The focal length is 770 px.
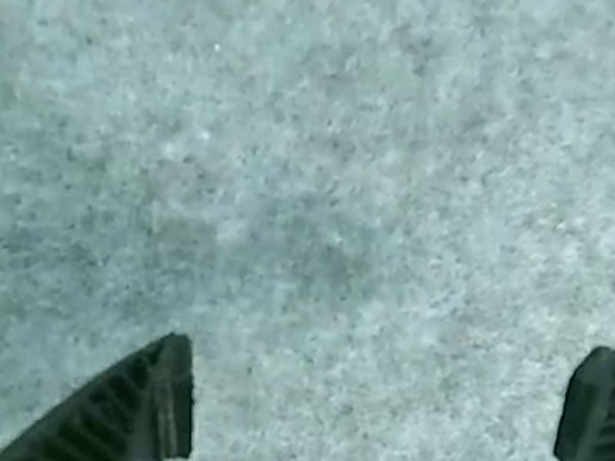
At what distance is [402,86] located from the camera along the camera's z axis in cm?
15.6

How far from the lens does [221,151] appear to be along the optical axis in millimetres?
152

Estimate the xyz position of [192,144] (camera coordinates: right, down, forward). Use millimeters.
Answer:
(-23, -17, 151)

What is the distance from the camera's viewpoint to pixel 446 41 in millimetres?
158

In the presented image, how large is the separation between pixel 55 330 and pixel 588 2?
0.416 ft

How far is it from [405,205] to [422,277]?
15mm

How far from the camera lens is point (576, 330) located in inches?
6.44

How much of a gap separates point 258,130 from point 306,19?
24 mm

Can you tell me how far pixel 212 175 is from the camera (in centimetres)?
15.1

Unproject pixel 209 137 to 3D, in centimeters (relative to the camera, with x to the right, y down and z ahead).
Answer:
(-1.9, -1.8, 15.1)

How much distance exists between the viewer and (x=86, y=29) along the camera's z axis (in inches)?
5.82

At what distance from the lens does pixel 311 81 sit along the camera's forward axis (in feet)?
0.504

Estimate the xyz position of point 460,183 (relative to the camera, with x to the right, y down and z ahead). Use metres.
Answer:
(0.031, -0.010, 0.158)

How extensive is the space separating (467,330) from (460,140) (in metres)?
0.039

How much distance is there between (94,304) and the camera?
0.491ft

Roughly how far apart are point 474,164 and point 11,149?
92mm

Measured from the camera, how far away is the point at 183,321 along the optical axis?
15.2 cm
